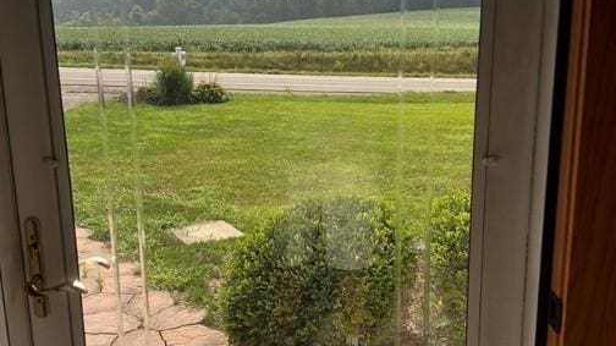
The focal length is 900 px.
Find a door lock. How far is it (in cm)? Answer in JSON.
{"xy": [38, 272], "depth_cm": 137.6}
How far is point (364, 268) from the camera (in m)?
1.352
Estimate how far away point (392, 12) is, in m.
1.263
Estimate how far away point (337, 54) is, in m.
1.282
